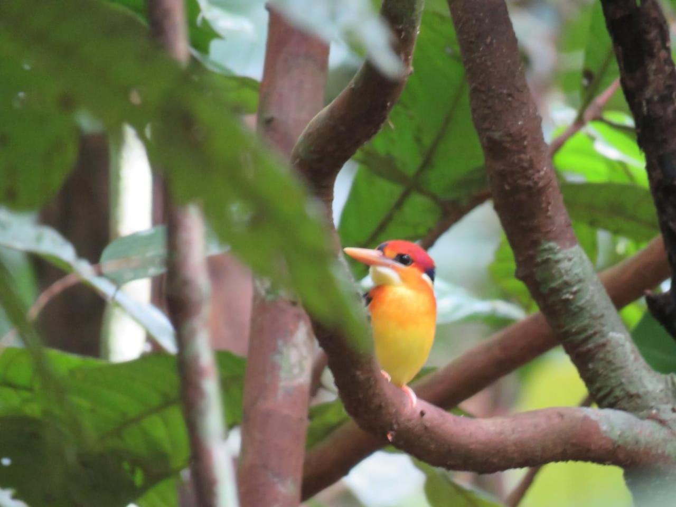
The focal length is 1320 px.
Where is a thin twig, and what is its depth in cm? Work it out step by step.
Pixel: (584, 118)
Opposite edges: (549, 153), (619, 82)
Apparent size = √((619 − 549)² + (153 − 82)²) = 100 px
Real size ≈ 6.9 cm
Depth = focal length × real size / apparent size = 1320 × 6.9 / 100 = 91.1 cm
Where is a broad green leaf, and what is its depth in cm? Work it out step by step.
Pixel: (418, 149)
Opposite edges: (372, 246), (451, 23)
Apparent size = √((451 − 372)² + (246 − 23)²) = 237 px
Real size ≈ 16.4 cm
Depth = focal length × real size / apparent size = 1320 × 16.4 / 237 = 91.3 cm
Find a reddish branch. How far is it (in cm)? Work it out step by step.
Pixel: (481, 367)
Opposite edges: (303, 481), (665, 257)
Apparent size = √((665 − 303)² + (481 − 257)²) = 426 px
Real size ≈ 26.8 cm
Depth = focal length × real size / apparent size = 1320 × 26.8 / 426 = 83.0 cm
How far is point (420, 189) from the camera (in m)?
0.923
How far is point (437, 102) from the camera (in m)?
0.904
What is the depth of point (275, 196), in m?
0.399
